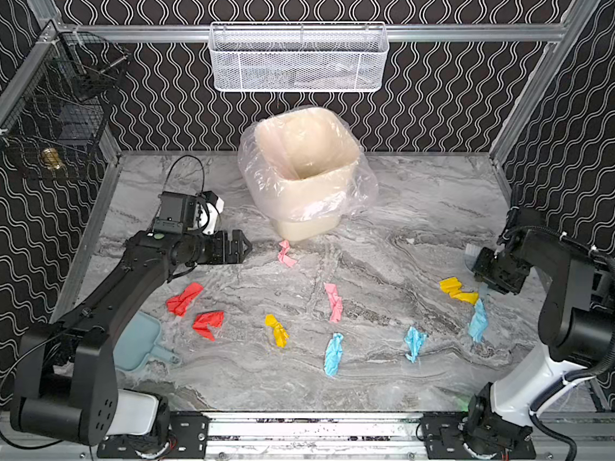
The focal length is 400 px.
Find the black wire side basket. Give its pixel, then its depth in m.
(79, 82), 0.954 m
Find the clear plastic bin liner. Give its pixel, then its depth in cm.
(298, 167), 106.6 cm
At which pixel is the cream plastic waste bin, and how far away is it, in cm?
(309, 158), 107.3 cm
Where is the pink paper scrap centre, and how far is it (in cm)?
(335, 301), 92.4 cm
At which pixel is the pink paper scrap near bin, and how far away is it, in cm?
(285, 256), 98.7 cm
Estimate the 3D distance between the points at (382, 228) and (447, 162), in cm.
33.8
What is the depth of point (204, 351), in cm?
86.4
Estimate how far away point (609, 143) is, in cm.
82.1
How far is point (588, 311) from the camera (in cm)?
49.9
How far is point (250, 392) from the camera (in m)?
0.82
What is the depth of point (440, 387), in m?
0.82
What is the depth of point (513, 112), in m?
1.14
